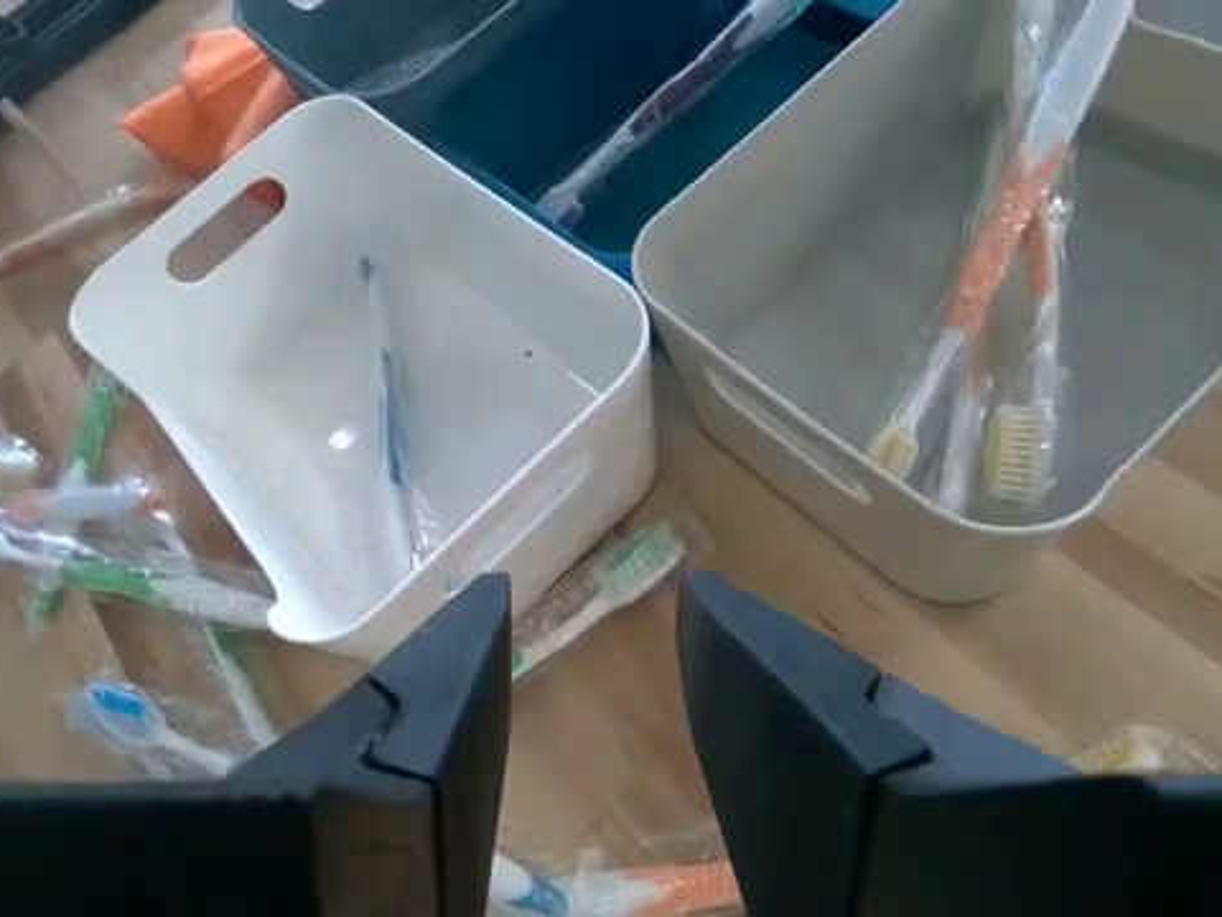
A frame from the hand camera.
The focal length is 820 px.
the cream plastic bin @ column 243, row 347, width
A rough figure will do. 14 centimetres.
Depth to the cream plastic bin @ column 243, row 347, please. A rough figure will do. 36 centimetres.
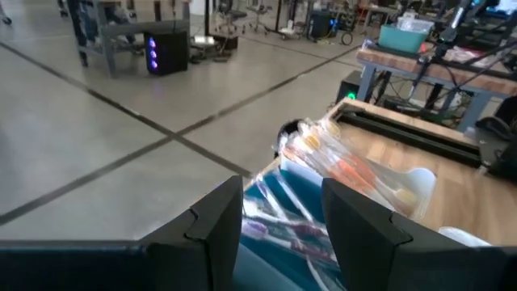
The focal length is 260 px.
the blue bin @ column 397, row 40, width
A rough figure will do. 11 centimetres.
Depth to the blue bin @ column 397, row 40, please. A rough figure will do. 154 centimetres.
